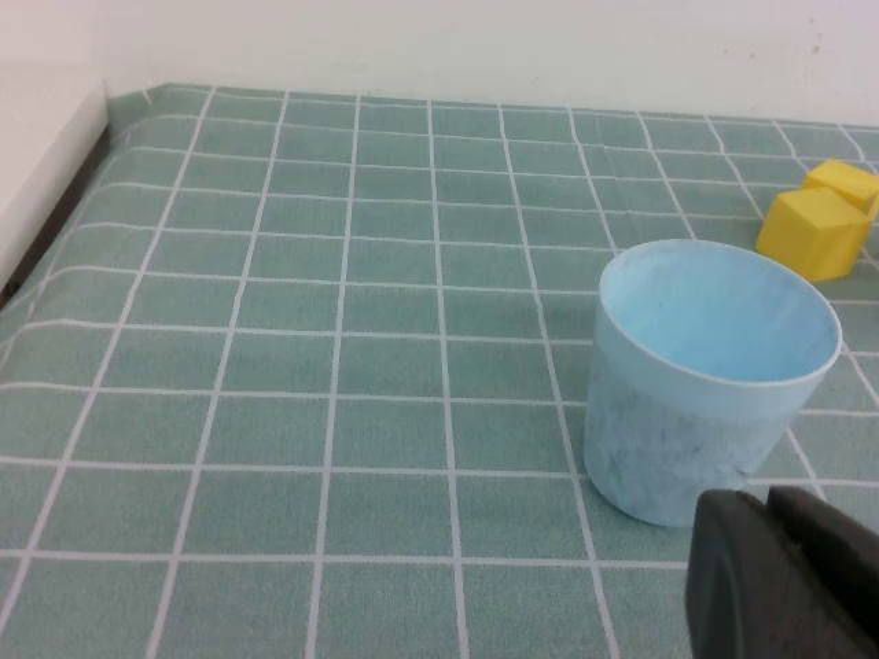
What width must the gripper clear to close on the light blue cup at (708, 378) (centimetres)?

7.3 cm

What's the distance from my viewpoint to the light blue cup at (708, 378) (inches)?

9.9 in

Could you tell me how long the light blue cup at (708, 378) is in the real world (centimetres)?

10.4 cm

